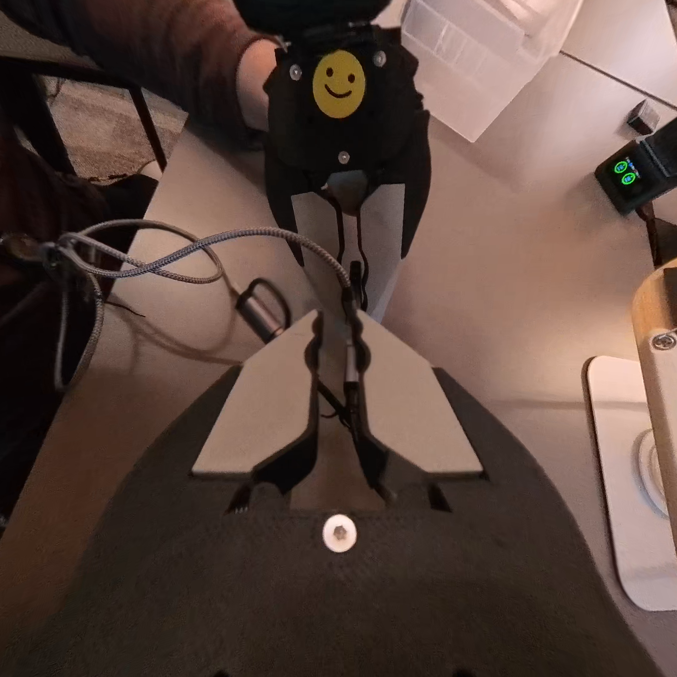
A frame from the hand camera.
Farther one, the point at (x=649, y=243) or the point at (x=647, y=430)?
point at (x=649, y=243)
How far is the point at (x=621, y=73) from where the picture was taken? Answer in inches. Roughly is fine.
19
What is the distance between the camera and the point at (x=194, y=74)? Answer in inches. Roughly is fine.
9
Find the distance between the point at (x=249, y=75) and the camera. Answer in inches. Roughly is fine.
8
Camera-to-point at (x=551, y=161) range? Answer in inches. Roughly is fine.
15
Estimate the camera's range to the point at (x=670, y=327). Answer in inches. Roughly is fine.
9
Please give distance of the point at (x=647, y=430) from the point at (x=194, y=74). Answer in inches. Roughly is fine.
21
